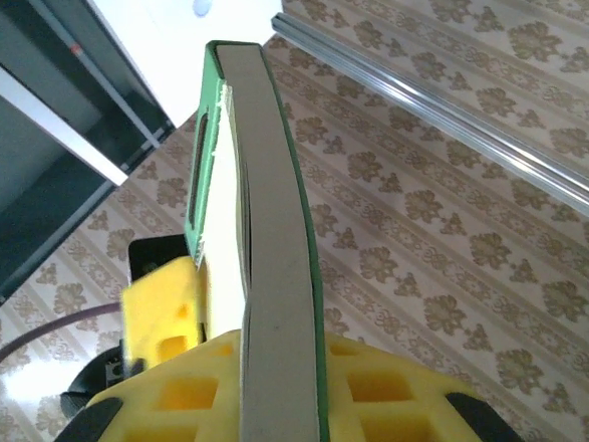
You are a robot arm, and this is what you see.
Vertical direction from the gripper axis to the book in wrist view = up
